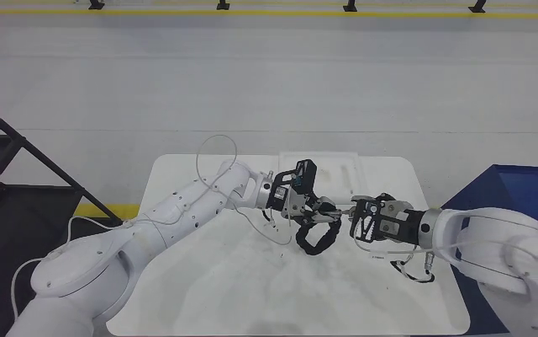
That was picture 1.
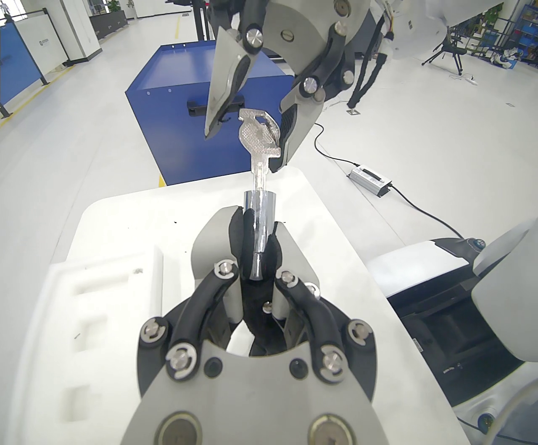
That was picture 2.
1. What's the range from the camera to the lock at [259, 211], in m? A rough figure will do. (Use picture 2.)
0.1 m
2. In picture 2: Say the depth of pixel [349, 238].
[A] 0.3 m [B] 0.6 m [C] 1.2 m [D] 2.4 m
[C]
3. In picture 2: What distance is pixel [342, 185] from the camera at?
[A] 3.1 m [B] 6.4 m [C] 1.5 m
[C]
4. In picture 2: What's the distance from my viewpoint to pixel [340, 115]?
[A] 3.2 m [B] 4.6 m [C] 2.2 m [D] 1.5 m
[C]
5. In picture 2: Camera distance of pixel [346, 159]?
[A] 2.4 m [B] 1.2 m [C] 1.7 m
[C]
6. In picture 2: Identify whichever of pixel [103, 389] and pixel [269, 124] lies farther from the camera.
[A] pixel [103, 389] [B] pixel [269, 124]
[A]
